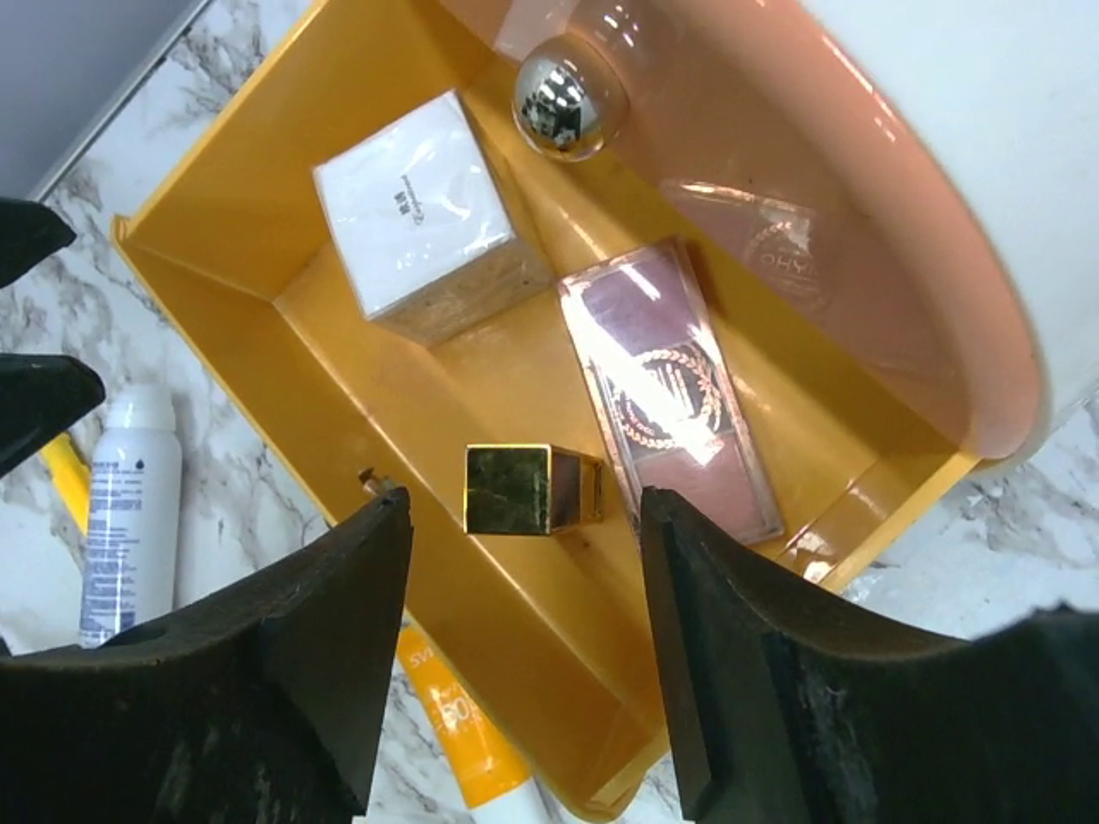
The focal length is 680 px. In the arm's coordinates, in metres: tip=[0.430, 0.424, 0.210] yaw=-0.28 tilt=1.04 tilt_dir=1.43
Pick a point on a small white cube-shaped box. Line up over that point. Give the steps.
Small white cube-shaped box: pixel (437, 256)
Going straight down, the gripper lands at: (546, 506)
Gap right in the image ≈ -0.040 m
Gap up in the image ≈ 0.077 m
Image right, in the arm's axes = (cos(yaw), sin(yaw)) = (cos(-0.28), sin(-0.28)) = (0.961, -0.276)
Image up, in the arm's axes = (-sin(yaw), cos(yaw)) = (0.276, 0.961)
Move = gap right · image right + gap up · image up = -0.040 · (0.961, -0.276) + 0.077 · (0.276, 0.961) = (-0.017, 0.085) m
Goal = tip + move = (0.430, 0.424) + (-0.017, 0.085) = (0.413, 0.509) m
Distance to move = √((-0.017)² + 0.085²) = 0.087 m
Lined up to begin with (within 0.02 m)? 0.087 ≥ 0.02, so no
